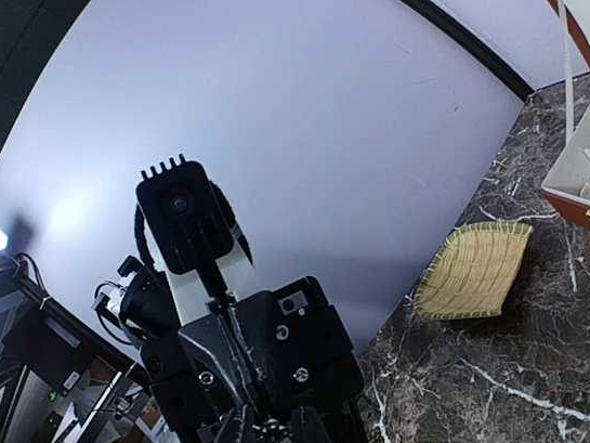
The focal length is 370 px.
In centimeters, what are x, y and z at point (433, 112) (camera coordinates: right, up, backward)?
(28.9, 22.7, -71.5)

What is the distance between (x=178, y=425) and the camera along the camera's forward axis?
0.160m

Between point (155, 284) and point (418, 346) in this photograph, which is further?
point (418, 346)

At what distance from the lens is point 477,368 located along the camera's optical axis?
0.386 metres

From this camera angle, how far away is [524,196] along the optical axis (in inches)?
19.97

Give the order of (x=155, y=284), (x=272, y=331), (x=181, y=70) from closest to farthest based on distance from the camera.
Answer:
(x=272, y=331) → (x=155, y=284) → (x=181, y=70)

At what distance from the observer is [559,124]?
0.506 metres

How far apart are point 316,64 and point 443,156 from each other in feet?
1.043

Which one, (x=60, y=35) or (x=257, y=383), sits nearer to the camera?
(x=257, y=383)

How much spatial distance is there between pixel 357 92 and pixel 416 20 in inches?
8.94

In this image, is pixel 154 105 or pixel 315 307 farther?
pixel 154 105

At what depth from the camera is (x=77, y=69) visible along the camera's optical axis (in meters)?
0.674

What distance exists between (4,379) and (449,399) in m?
4.619

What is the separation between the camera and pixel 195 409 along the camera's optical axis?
0.536 feet

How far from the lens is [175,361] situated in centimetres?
16.2

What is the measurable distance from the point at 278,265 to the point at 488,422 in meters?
0.493

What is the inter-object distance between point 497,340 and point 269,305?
0.361 m

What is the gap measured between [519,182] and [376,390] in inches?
16.38

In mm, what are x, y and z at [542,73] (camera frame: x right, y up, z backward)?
(518, 309, -614)

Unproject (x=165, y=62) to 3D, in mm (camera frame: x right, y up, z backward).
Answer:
(-262, 330, -684)

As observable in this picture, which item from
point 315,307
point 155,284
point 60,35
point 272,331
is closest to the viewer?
point 272,331

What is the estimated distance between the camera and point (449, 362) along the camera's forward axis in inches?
17.36

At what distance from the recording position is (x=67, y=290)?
0.712m
